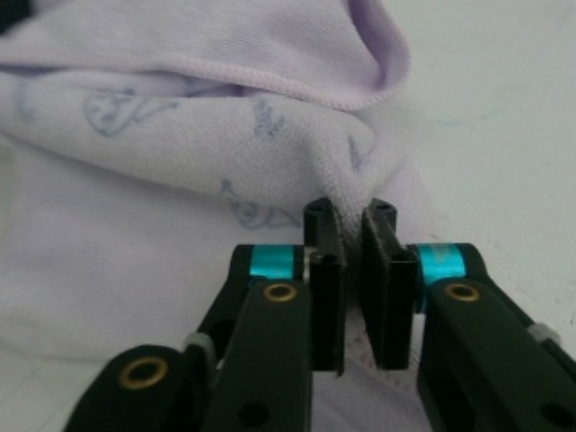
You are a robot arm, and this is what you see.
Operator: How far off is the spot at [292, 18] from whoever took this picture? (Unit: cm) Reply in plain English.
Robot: Seen from the camera, the spot at [292, 18] lies at a depth of 14cm.
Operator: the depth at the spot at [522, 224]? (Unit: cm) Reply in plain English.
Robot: The spot at [522, 224] sits 16cm from the camera.
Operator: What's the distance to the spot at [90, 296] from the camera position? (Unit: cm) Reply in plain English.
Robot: The spot at [90, 296] appears at a camera distance of 15cm.
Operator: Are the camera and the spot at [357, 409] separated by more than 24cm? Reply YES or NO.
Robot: NO
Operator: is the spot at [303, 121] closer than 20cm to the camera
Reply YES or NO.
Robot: YES
